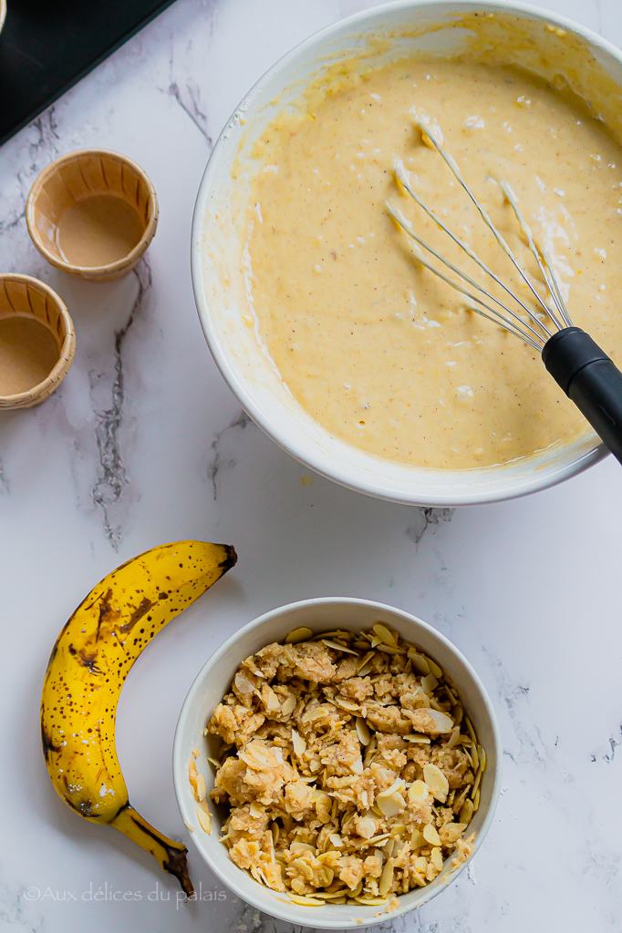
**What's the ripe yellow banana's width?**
about 1.4 in

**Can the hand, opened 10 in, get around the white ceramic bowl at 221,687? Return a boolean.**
true

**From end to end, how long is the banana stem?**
about 1.9 in

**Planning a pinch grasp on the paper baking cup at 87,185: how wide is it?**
about 2.4 in

